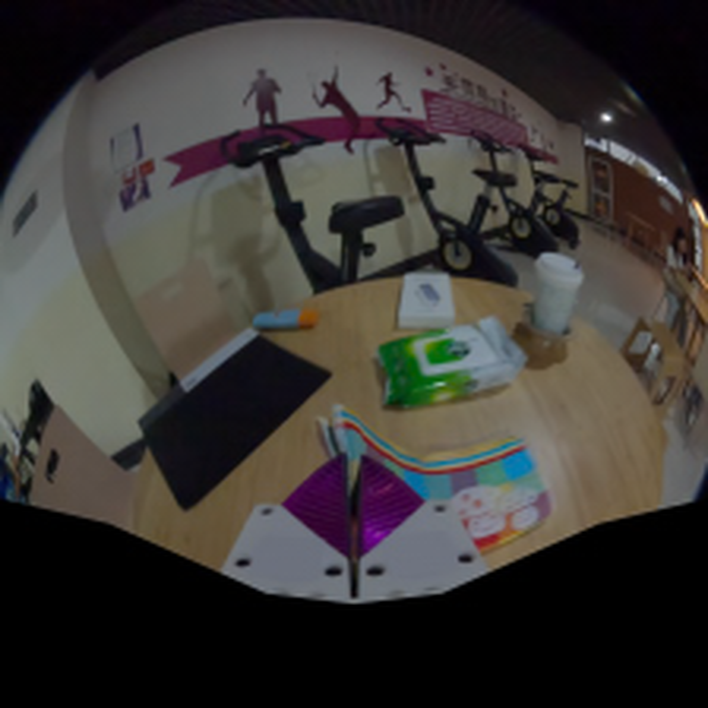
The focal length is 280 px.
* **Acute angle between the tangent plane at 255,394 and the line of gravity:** 87 degrees
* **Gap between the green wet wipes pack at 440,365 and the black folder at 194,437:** 82 mm
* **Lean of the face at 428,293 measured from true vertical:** 87 degrees
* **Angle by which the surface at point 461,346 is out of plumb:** 86 degrees
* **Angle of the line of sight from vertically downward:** 51 degrees
